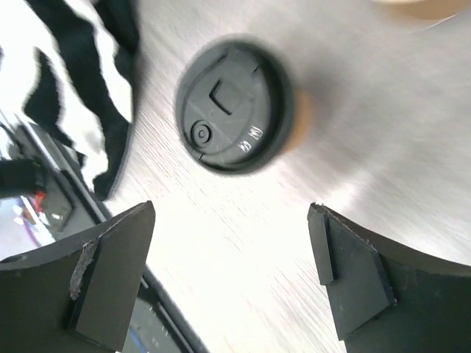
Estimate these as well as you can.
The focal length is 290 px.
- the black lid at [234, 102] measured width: 8.1 centimetres
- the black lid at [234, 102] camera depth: 17.6 centimetres
